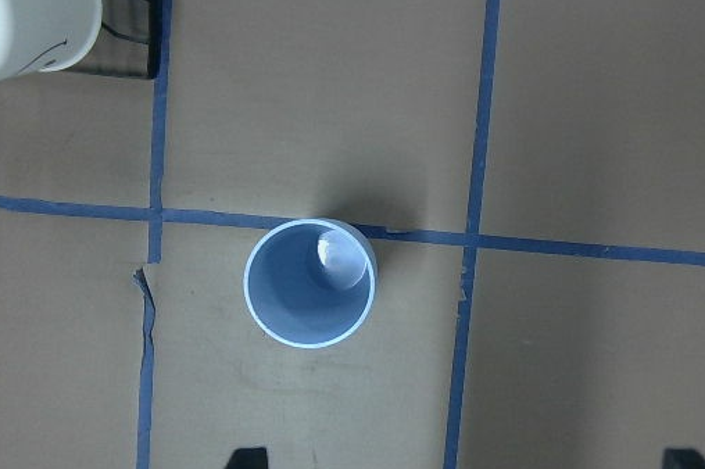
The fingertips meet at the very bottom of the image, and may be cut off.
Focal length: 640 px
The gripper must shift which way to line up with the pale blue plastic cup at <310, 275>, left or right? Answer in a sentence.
That's left.
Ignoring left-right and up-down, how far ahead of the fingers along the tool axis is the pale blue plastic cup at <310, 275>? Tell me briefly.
Around 32.3 centimetres to go.
